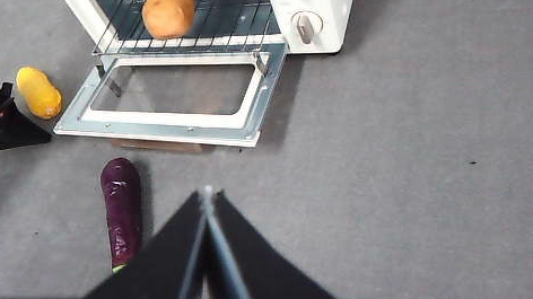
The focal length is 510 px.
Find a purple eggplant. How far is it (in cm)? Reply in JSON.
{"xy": [121, 196], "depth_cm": 58.7}
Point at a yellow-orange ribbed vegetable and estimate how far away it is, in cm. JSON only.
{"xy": [41, 90], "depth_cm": 76.0}
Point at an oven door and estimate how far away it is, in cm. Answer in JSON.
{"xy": [178, 99], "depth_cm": 70.6}
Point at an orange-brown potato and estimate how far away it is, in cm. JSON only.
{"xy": [169, 8], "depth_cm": 63.4}
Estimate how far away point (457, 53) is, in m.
0.595
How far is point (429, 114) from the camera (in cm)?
55.8
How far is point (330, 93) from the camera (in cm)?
62.3
